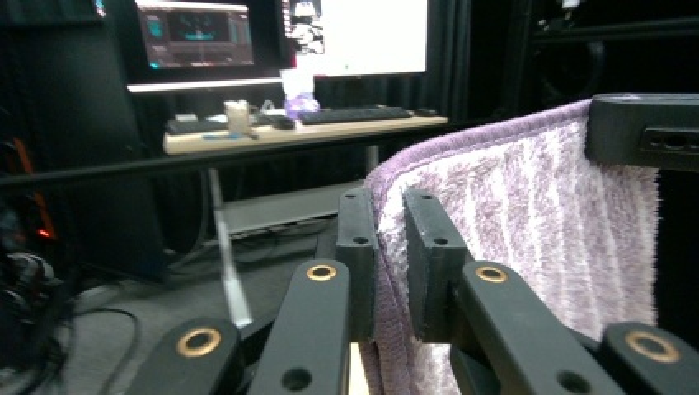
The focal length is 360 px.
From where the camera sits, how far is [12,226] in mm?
1409

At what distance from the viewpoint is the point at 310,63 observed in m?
1.507

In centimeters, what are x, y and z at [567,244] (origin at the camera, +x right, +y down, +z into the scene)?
(8.2, 1.7, 13.4)

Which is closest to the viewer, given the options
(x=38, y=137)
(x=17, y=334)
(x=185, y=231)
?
(x=17, y=334)

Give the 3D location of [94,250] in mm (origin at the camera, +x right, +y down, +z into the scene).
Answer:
(-1158, 241, 1611)

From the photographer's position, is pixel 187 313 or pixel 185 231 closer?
pixel 187 313

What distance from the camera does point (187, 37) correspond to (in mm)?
1286

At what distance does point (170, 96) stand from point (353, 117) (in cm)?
90.8

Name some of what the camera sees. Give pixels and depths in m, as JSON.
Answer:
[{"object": "keyboard", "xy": [355, 116], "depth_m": 1.414}, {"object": "desk", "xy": [304, 134], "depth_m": 1.169}]

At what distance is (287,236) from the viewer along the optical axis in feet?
6.899

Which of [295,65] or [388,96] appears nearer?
[295,65]

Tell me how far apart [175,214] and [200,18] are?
0.970 m

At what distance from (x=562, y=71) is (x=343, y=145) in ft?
2.754

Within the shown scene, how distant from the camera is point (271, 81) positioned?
4.860 feet

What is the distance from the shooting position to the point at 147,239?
1.390 meters

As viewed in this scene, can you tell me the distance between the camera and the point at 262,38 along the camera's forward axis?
1.421 m

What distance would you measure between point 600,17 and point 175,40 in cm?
141.9

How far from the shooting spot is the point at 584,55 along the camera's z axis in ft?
3.899
